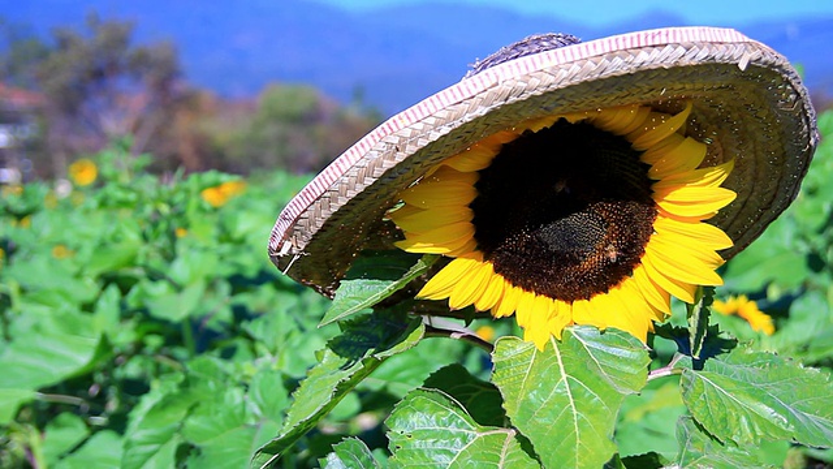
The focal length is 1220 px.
How much jaw opening does the dark sunflower center at pixel <565, 211> require, in cm?
Answer:
11.8
depth of the hat crown at pixel <523, 50>
(in cm)
Answer:
81.9
From the image, estimate how long the straw hat at pixel <549, 86> really is. (in cm)
Answer:
34.1
